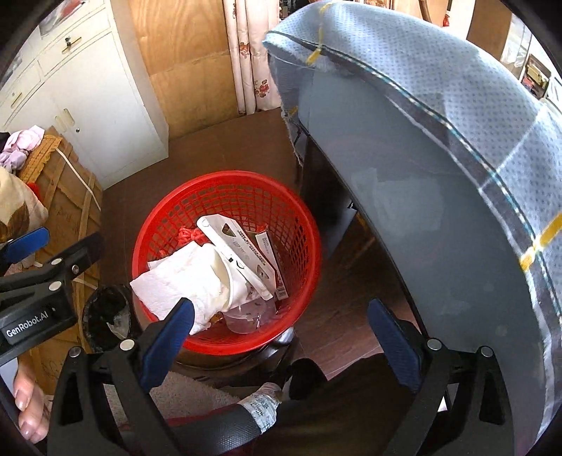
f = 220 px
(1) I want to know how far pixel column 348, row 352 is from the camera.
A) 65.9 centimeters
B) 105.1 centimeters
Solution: A
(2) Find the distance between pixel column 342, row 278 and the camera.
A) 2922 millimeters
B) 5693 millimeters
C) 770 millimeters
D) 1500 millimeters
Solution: C
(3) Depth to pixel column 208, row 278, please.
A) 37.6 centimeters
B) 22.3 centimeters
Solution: B
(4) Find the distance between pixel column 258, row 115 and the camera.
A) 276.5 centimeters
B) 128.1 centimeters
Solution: B
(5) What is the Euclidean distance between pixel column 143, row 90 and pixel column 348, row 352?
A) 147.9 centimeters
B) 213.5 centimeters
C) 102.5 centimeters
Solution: A
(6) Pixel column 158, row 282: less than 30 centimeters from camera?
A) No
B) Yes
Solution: B
